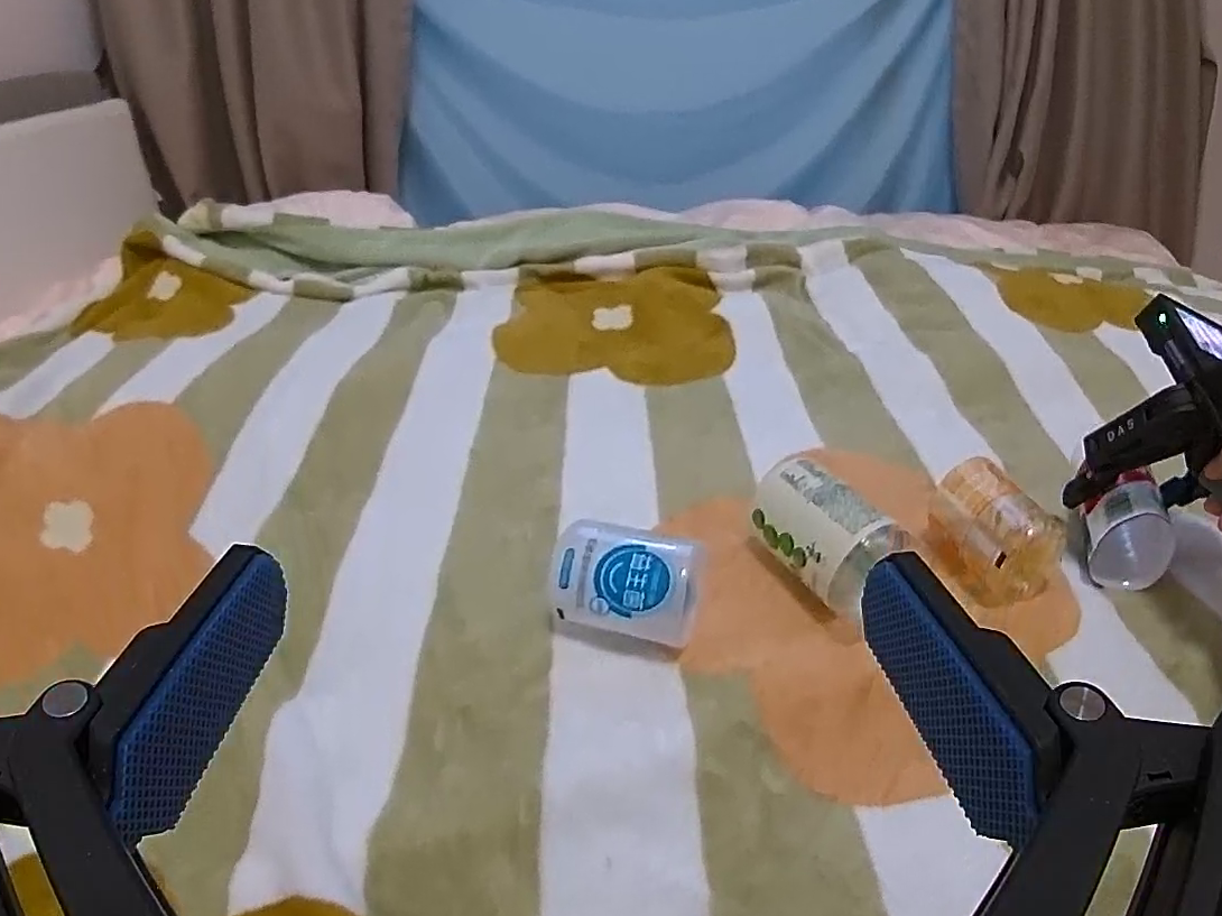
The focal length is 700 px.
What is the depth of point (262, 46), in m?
0.992
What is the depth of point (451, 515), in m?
0.500
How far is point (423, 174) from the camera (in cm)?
123.6
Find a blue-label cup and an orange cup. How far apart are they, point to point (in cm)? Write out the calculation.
Blue-label cup: at (629, 591), depth ≈ 36.7 cm
Orange cup: at (993, 535), depth ≈ 37.1 cm
Gap in the image plane ≈ 23.2 cm
Depth gap = 37.1 − 36.7 = 0.4 cm
Total distance = √(gap in the image plane² + depth gap²) = √(23.2² + 0.4²) = 23.2 cm
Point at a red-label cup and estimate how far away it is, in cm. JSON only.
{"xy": [1128, 529], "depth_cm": 33.5}
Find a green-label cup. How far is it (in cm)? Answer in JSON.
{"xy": [820, 529], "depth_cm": 39.5}
